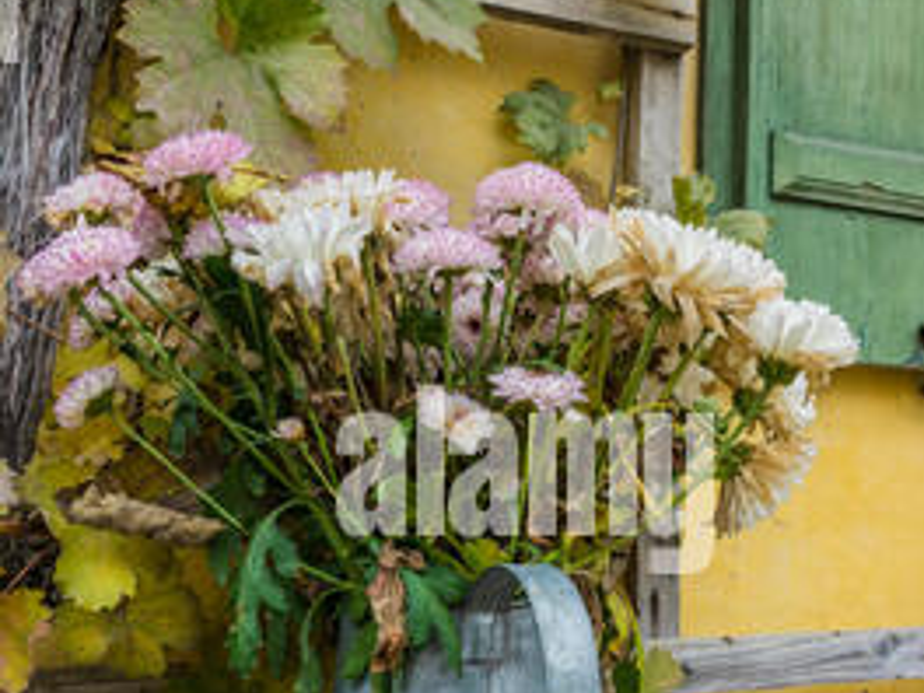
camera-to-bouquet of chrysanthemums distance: 64 cm
